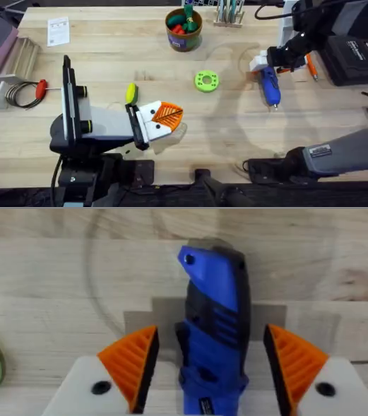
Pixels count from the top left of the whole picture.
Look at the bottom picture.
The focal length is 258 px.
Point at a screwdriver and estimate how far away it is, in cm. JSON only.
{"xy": [212, 326], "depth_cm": 17.4}
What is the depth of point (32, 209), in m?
0.177
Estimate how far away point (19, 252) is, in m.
0.189
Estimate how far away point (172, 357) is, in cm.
22.8
